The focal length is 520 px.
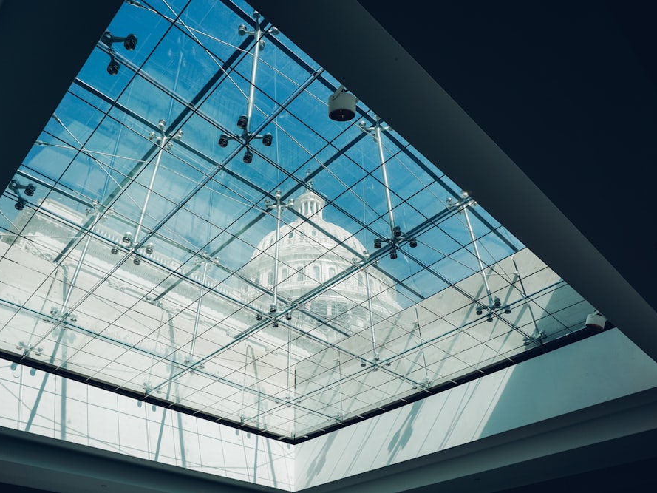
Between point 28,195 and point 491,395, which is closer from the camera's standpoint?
point 28,195

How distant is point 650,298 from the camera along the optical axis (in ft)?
37.2

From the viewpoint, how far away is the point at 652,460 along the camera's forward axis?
19.7m

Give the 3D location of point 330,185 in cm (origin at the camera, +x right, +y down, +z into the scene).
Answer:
(6, -172, 1466)

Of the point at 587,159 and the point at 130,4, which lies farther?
the point at 130,4

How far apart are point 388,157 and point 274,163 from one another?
3031mm

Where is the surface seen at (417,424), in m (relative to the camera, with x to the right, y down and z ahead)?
(3.79, 7.63, 22.55)

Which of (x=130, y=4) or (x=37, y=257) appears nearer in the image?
(x=130, y=4)

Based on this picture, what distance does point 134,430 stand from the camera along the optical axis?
21.4m

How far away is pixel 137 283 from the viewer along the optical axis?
1751cm

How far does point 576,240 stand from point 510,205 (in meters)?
2.09

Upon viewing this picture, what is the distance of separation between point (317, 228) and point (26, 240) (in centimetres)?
883

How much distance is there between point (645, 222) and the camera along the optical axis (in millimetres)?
9298

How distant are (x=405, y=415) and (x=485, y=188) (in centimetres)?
1584

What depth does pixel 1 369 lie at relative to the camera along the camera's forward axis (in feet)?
61.4

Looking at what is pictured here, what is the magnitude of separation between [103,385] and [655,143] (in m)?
21.0

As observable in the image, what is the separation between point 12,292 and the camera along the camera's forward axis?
17.0 metres

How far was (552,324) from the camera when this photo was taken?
19163 millimetres

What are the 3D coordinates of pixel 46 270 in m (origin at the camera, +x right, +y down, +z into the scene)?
(-9.09, 0.79, 16.62)

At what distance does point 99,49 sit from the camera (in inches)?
436

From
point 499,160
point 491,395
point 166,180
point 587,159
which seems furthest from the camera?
point 491,395

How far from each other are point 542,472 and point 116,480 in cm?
1716

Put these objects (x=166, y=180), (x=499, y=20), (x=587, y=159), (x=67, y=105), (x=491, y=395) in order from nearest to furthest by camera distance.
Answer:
(x=499, y=20)
(x=587, y=159)
(x=67, y=105)
(x=166, y=180)
(x=491, y=395)
